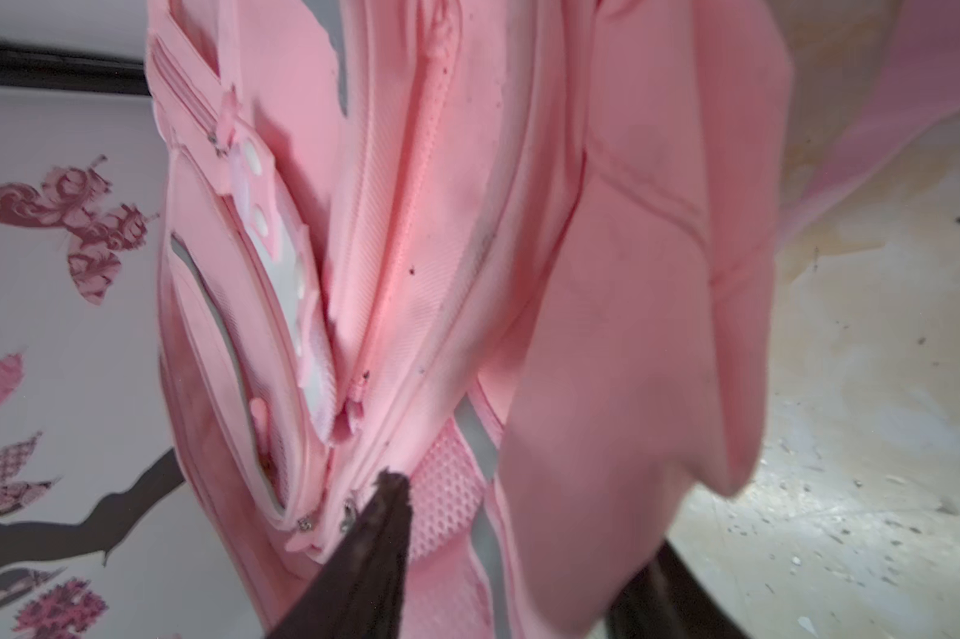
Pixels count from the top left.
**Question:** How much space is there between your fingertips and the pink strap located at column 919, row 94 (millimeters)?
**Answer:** 146 mm.

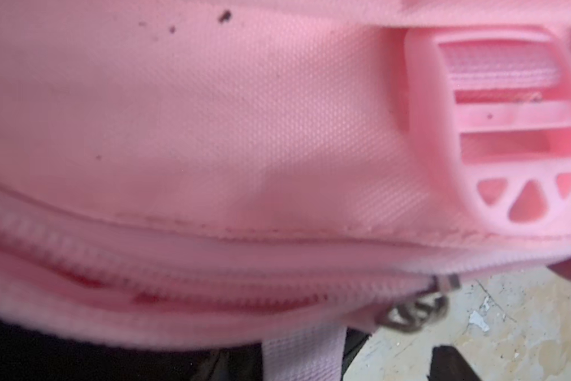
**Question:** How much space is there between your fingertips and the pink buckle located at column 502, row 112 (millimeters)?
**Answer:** 72 mm.

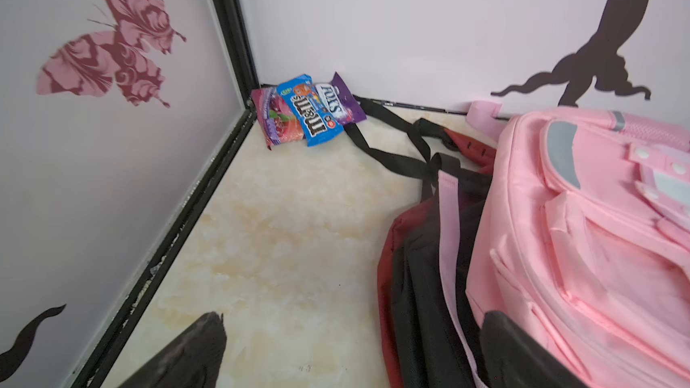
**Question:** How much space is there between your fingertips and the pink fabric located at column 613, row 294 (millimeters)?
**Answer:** 170 mm.

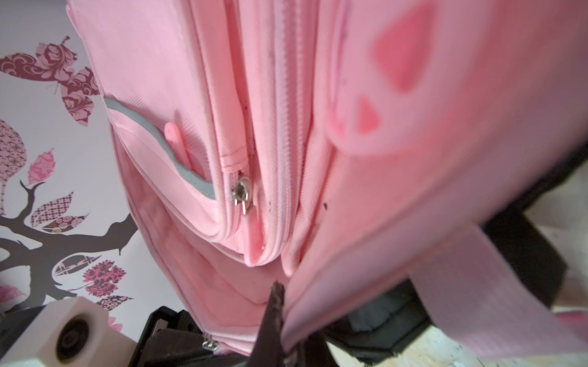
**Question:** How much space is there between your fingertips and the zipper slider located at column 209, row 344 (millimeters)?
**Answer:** 98 mm.

